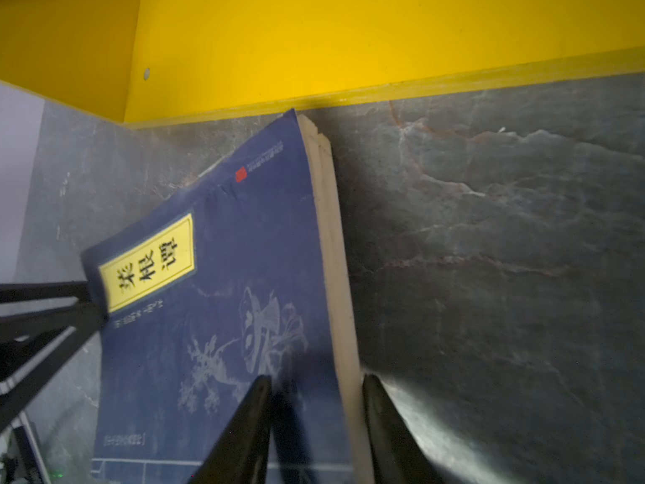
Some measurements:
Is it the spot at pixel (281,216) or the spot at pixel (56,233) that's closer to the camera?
The spot at pixel (281,216)
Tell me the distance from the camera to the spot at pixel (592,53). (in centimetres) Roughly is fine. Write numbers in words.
Eight centimetres
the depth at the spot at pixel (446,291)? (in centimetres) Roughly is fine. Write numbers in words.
Eleven centimetres
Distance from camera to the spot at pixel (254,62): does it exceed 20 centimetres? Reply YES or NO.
NO
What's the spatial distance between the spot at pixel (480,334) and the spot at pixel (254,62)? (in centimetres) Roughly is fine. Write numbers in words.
Seventeen centimetres
